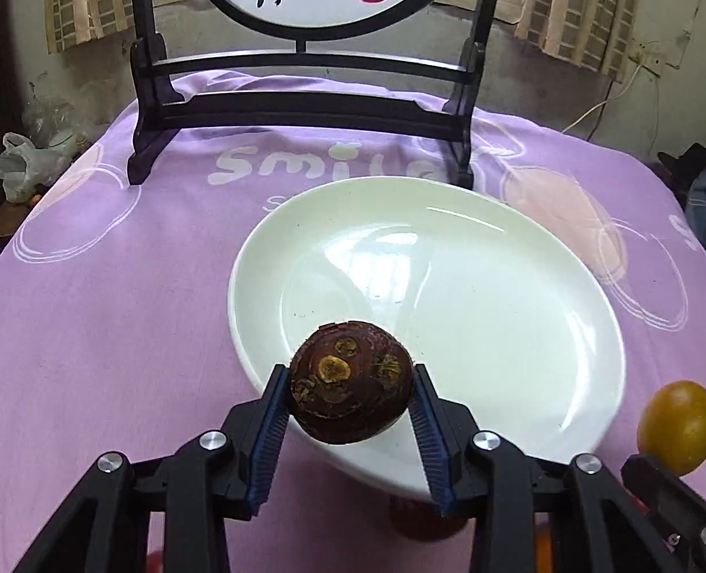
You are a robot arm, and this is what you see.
point (463, 299) camera range	24.3 centimeters
point (343, 435) z-depth	10.2 centimeters
camera depth of point (279, 224)	23.7 centimeters
depth at point (605, 105)	76.5 centimeters
point (222, 342) camera range	20.8 centimeters
